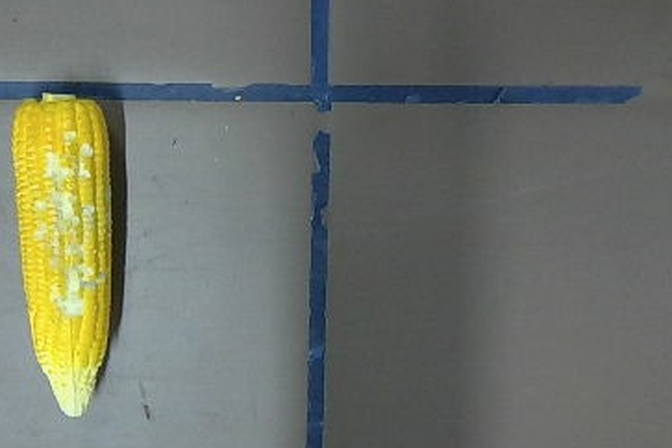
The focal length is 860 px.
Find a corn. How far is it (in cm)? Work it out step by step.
Position in the image: (60, 130)
Edges: (57, 96), (74, 416)
Size in the image = √((74 - 57)² + (416 - 96)²) = 320 px
Physical size ≈ 18.3 cm
Depth = focal length · physical size / size in the image = 860 · 18.3 / 320 = 49.2 cm
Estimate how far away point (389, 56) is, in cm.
49.0
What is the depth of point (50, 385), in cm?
51.7
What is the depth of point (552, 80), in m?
0.493
